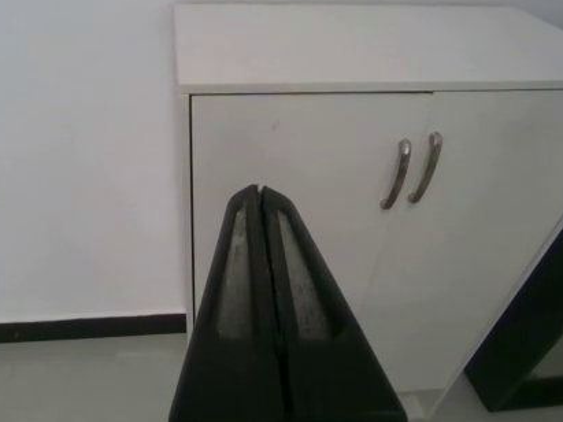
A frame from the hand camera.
Q: From the camera, how far is the spot at pixel (415, 97), in cm? No need to be exact.
A: 45 centimetres
Q: From the camera, how far is the spot at pixel (526, 119), in cm? No need to be exact.
A: 51 centimetres
Q: From the camera, how far is the spot at pixel (488, 211), in cm? No need to be exact.
A: 59 centimetres
Q: From the camera, how far is the spot at pixel (488, 276), in cm? No need to be exact.
A: 68 centimetres
Q: From the camera, how far is the spot at pixel (399, 111), in cm? No need to be exact.
A: 45 centimetres
Q: From the camera, how far is the spot at pixel (66, 100), in cm? No need to be exact.
A: 64 centimetres
Q: What distance is the spot at pixel (399, 178) from the camera at, in cm? No need to be exact.
A: 49 centimetres
Q: Give me the direct distance from the spot at pixel (415, 97) to the spot at pixel (488, 211). In cm, please. No need to be exact.
A: 22 centimetres
